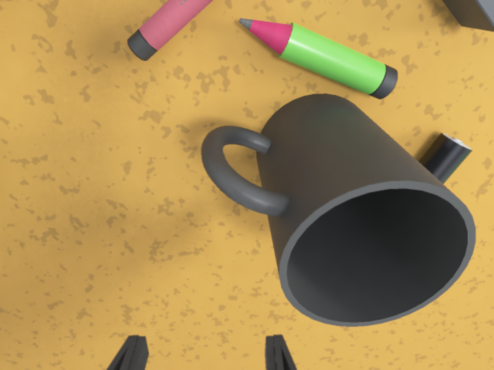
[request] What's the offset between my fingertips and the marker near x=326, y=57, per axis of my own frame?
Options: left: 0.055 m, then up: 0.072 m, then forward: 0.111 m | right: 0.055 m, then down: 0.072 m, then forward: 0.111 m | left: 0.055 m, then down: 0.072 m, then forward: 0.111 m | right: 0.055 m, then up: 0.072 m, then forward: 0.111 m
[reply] right: 0.055 m, then up: 0.072 m, then forward: 0.111 m
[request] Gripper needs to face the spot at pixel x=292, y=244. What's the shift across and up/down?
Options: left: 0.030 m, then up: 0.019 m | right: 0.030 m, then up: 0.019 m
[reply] right: 0.030 m, then up: 0.019 m
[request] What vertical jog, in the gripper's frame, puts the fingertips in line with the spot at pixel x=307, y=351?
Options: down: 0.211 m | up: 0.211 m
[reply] down: 0.211 m
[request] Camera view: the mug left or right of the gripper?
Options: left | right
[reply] right
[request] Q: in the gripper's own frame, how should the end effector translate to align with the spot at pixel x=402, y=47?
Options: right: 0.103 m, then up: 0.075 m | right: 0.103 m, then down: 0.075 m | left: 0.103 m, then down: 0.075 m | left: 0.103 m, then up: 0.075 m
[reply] right: 0.103 m, then up: 0.075 m
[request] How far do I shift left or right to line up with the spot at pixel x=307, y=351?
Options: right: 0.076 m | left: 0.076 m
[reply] right: 0.076 m
